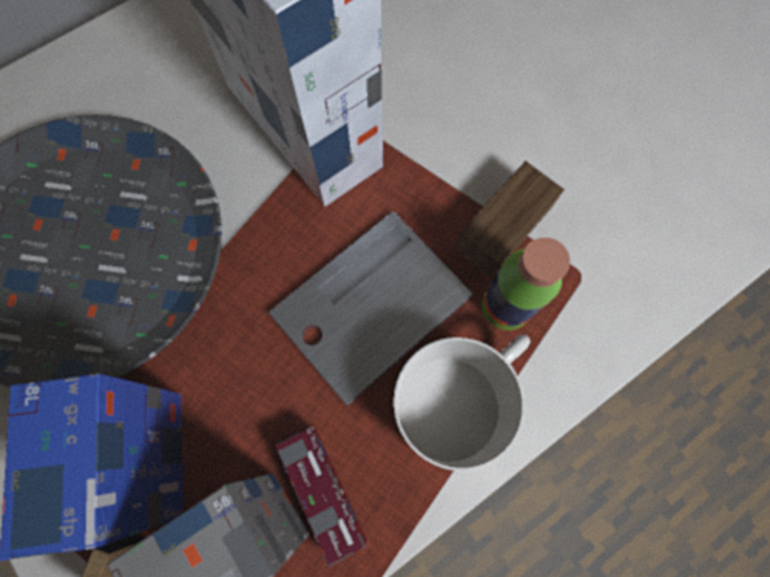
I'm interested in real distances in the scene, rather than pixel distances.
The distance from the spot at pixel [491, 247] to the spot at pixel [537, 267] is 9.4 cm.
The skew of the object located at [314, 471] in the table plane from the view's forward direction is 27 deg.
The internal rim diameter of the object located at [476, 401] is 8.6 cm.
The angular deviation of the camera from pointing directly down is 16 deg.
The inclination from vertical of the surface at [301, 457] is 90 deg.
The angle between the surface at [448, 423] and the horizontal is 0 deg.
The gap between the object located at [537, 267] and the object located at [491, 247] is 0.6 cm.
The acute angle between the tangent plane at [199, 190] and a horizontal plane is 31 deg.
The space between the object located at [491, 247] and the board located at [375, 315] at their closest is 1.9 cm.
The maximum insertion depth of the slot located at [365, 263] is 0.8 cm.
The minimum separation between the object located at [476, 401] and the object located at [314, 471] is 5.8 cm.
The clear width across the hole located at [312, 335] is 1.7 cm.
